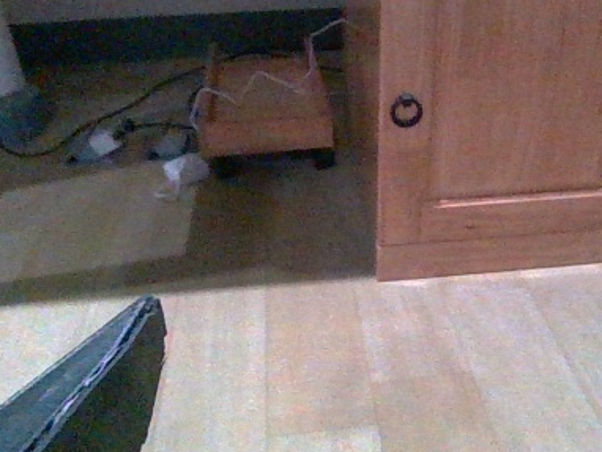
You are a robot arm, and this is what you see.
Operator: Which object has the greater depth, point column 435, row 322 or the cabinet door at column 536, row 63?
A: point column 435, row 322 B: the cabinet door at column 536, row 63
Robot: A
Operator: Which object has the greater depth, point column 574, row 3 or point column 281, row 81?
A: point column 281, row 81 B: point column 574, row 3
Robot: A
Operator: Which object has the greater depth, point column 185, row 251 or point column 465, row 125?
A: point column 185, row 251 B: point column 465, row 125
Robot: A
